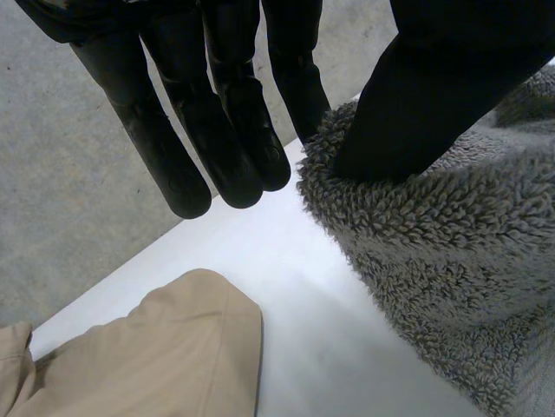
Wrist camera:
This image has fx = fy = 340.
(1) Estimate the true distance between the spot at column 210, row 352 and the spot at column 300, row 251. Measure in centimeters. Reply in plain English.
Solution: Approximately 14.6cm.
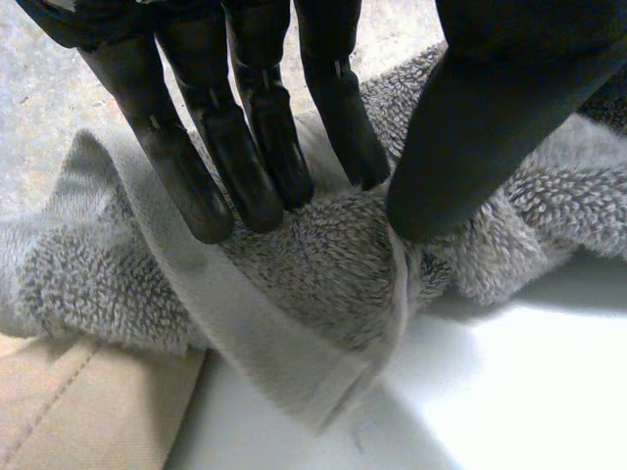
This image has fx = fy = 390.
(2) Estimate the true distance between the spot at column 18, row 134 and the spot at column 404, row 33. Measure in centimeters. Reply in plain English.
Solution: Approximately 59.4cm.
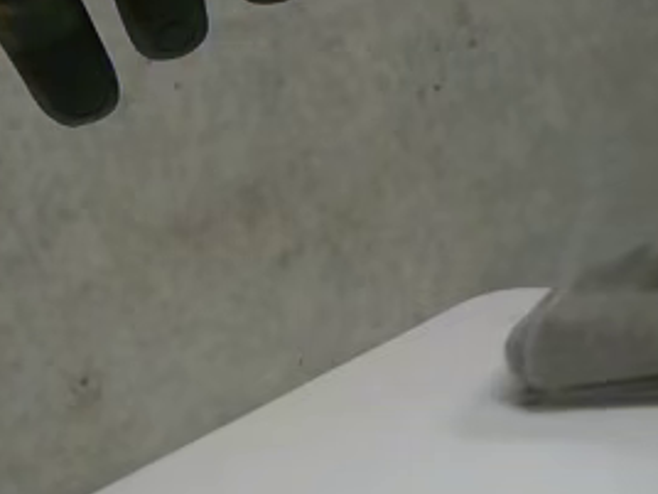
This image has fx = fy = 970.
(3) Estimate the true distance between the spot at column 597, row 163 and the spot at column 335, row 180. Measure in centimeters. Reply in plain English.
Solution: Approximately 40.8cm.
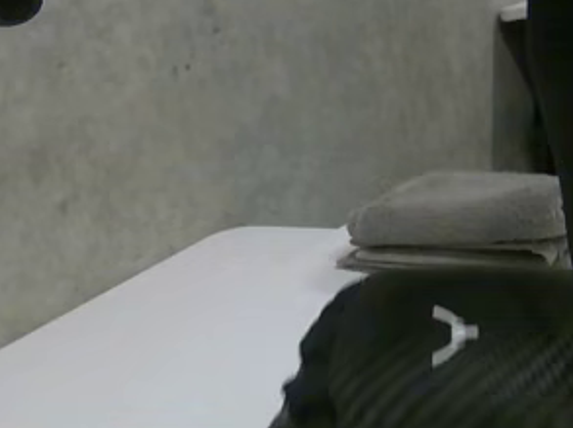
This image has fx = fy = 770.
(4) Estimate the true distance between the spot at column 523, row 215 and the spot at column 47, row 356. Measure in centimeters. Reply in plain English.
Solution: Approximately 43.3cm.
